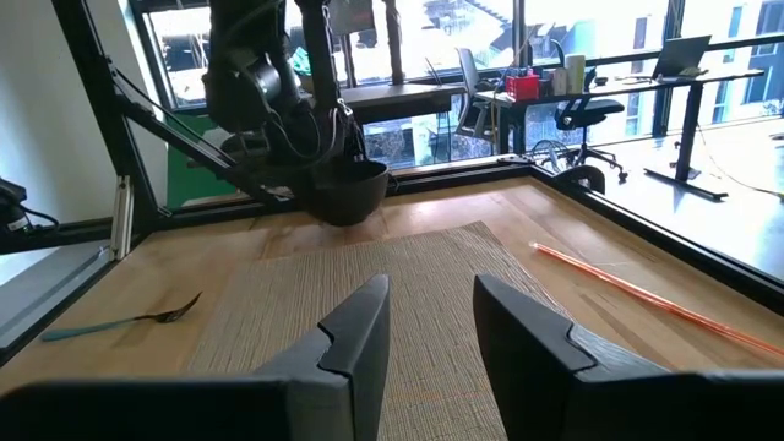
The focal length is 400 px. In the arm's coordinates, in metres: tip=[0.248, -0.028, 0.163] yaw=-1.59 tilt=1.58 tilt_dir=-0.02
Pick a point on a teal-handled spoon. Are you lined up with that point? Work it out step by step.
Teal-handled spoon: at (169, 316)
Spot straight below the gripper: below the image
Offset right in the image ≈ -0.295 m
Offset up in the image ≈ 0.292 m
Image right, in the arm's axes = (cos(yaw), sin(yaw)) = (cos(-1.59), sin(-1.59)) = (-0.019, -1.000)
Image up, in the arm's axes = (-sin(yaw), cos(yaw)) = (1.000, -0.019)
Move = offset right × image right + offset up × image up = -0.295 × (-0.019, -1.000) + 0.292 × (1.000, -0.019) = (0.298, 0.289) m
Target = tip + move = (0.248, -0.028) + (0.298, 0.289) = (0.546, 0.261) m
Distance to move = √(0.298² + 0.289²) = 0.415 m
Lined up (within 0.02 m)? 0.415 ≥ 0.02, so no
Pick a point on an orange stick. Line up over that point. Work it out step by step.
Orange stick: at (643, 294)
Spot straight below the gripper: below the image
Offset right in the image ≈ 0.216 m
Offset up in the image ≈ 0.251 m
Image right, in the arm's axes = (cos(yaw), sin(yaw)) = (cos(-1.59), sin(-1.59)) = (-0.019, -1.000)
Image up, in the arm's axes = (-sin(yaw), cos(yaw)) = (1.000, -0.019)
Move = offset right × image right + offset up × image up = 0.216 × (-0.019, -1.000) + 0.251 × (1.000, -0.019) = (0.247, -0.221) m
Target = tip + move = (0.248, -0.028) + (0.247, -0.221) = (0.495, -0.249) m
Distance to move = √(0.247² + (-0.221)²) = 0.331 m
Lined up to begin with (within 0.02 m)? 0.331 ≥ 0.02, so no
